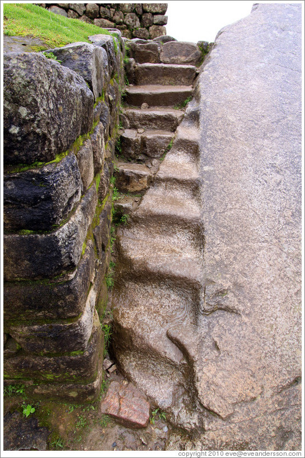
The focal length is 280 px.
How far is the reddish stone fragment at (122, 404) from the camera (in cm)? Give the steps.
Edge pixels: (101, 401), (148, 422)
Physical size: about 30.7 cm
Apparent size = sqrt((148 - 101)^2 + (422 - 401)^2) = 51 px
Distance from the camera = focal length * physical size / apparent size = 280 * 30.7 / 51 = 168.5 cm
